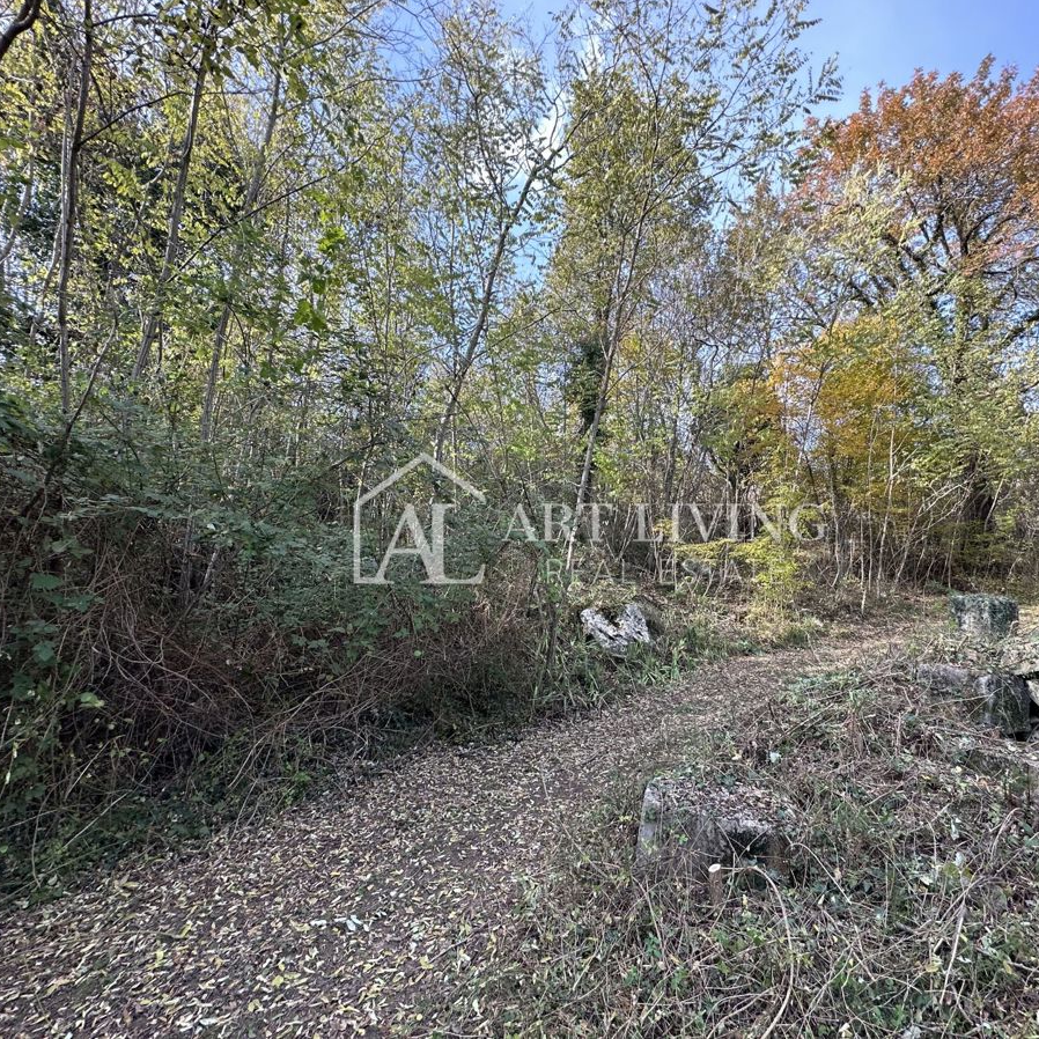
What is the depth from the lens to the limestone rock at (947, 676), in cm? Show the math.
Opposite edges: (916, 670), (977, 679)
Actual size parallel to the image plane ≈ 29.5 cm
Apparent size = √((977 − 916)² + (679 − 670)²) = 62 px
Focal length ≈ 500 px
Depth = focal length × actual size ÷ apparent size = 500 × 29.5 ÷ 62 = 237.9 cm
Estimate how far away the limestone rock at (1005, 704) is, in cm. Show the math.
Opposite edges: (1005, 674), (1005, 735)
Actual size parallel to the image plane ≈ 28.0 cm
Apparent size = 735 − 674 = 61 px
Depth = focal length × actual size ÷ apparent size = 500 × 28.0 ÷ 61 = 229.5 cm
